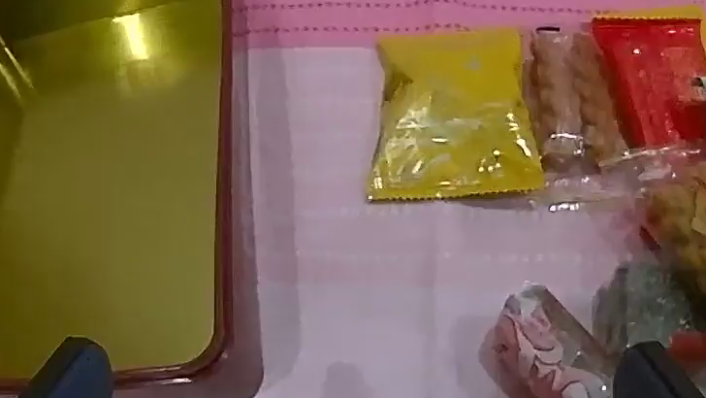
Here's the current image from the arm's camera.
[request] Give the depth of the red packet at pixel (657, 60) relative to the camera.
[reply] 25.3 cm
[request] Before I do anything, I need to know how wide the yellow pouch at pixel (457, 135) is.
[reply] 6.4 cm
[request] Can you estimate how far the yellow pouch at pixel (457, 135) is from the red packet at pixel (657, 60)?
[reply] 10.5 cm
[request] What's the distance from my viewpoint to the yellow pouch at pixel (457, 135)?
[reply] 25.3 cm
